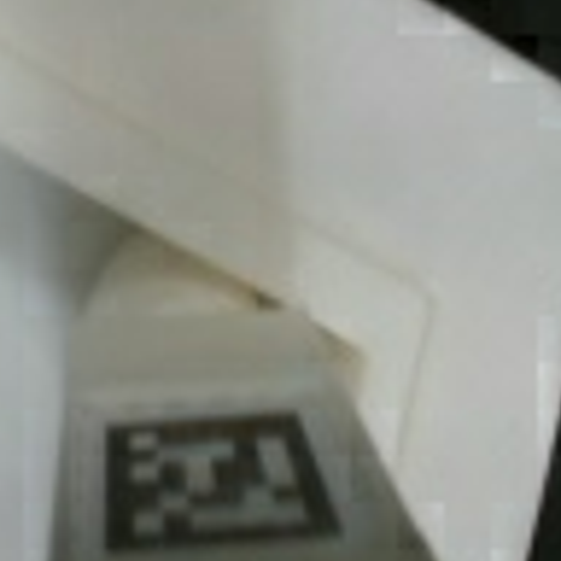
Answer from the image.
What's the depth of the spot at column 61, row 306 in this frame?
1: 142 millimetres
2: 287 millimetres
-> 1
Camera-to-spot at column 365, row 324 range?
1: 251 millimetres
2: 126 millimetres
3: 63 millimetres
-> 2
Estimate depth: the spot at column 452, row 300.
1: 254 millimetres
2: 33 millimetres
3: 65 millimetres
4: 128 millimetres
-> 4
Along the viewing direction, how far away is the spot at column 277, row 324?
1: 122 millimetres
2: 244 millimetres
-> 1
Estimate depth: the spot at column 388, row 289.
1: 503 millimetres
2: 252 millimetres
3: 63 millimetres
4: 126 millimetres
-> 4
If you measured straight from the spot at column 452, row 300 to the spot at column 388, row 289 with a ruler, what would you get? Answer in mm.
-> 9 millimetres
